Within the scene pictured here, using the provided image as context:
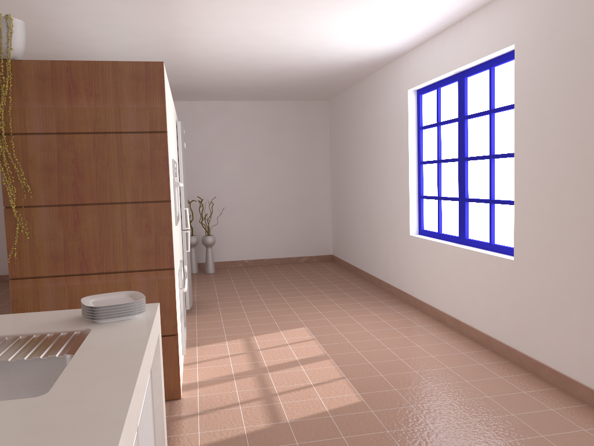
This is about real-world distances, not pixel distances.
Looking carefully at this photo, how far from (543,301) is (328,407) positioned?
150cm

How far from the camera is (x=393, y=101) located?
5.44 metres

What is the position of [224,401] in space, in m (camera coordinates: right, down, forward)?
(-0.43, 1.06, 3.07)

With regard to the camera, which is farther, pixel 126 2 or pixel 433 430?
pixel 126 2

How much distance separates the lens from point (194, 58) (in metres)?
4.99

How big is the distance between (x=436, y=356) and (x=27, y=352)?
2.86m

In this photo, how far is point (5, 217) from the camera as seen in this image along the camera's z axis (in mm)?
2845

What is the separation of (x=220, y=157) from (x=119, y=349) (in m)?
6.28

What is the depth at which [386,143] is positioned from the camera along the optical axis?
5688 mm

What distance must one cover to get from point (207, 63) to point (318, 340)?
2.97 m

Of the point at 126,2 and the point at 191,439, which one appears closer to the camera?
the point at 191,439

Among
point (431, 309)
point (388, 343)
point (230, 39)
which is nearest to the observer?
point (388, 343)

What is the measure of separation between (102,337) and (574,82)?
2740mm

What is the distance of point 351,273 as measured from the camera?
701cm

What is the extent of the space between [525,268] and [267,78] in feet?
12.5

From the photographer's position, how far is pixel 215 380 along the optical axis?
3.39 m

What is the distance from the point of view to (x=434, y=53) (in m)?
4.48

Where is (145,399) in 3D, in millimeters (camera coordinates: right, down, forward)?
(-538, 624, 1824)

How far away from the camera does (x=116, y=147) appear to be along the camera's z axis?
2.93m

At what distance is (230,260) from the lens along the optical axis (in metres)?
7.84

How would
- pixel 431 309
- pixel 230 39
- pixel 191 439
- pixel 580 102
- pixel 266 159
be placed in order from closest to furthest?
1. pixel 191 439
2. pixel 580 102
3. pixel 230 39
4. pixel 431 309
5. pixel 266 159

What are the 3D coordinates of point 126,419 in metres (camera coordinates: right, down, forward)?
(-0.37, 0.43, 1.11)

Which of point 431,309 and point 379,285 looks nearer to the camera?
point 431,309
